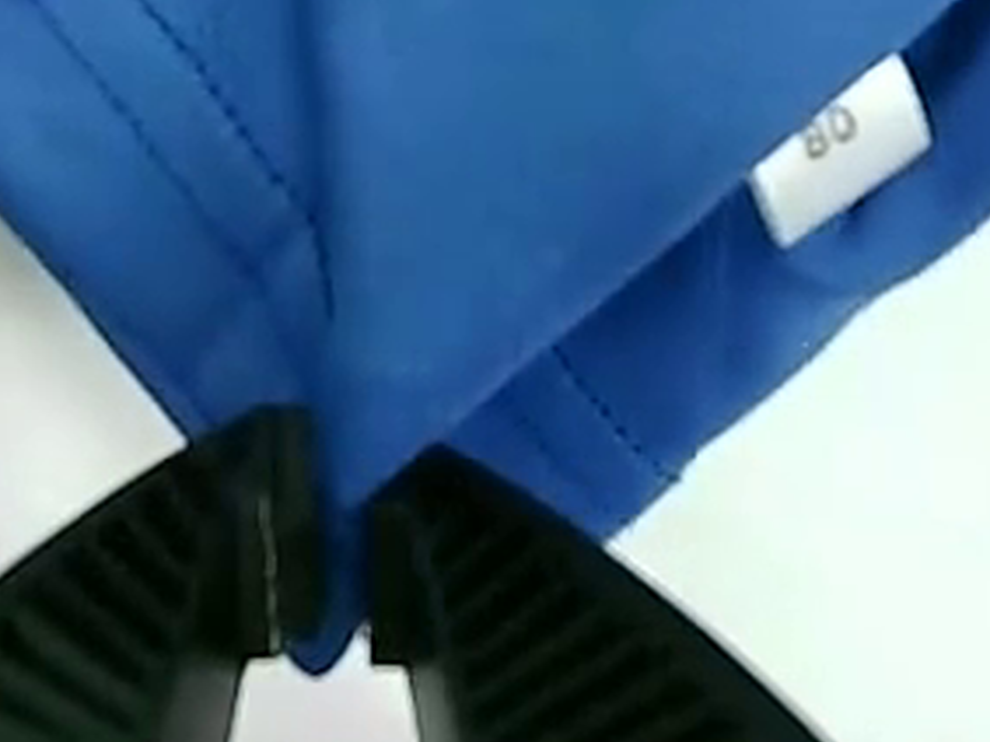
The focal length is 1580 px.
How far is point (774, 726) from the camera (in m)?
0.093
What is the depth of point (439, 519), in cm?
11.9
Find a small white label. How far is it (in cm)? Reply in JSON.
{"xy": [872, 131], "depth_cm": 14.7}
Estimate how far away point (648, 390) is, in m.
0.159
